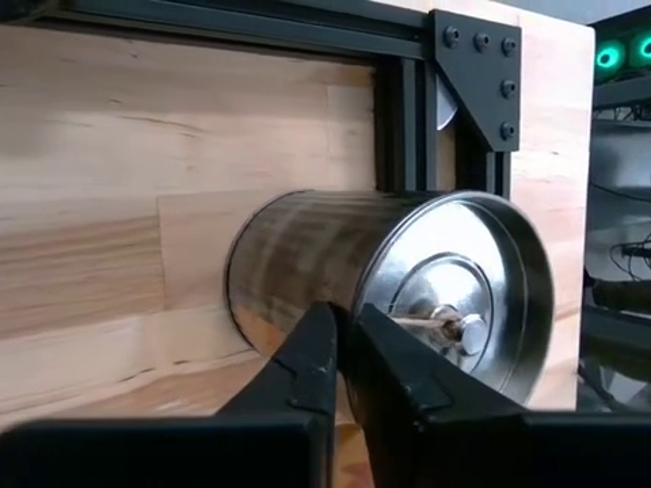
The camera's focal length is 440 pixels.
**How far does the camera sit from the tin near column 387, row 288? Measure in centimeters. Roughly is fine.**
12 cm

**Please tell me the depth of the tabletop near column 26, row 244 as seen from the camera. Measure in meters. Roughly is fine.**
0.12 m

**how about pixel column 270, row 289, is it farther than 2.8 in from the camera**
yes

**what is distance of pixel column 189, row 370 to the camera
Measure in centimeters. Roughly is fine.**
15 cm

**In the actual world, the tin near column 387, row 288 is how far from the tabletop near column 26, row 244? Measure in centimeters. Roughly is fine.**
10 cm

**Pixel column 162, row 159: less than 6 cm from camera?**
no

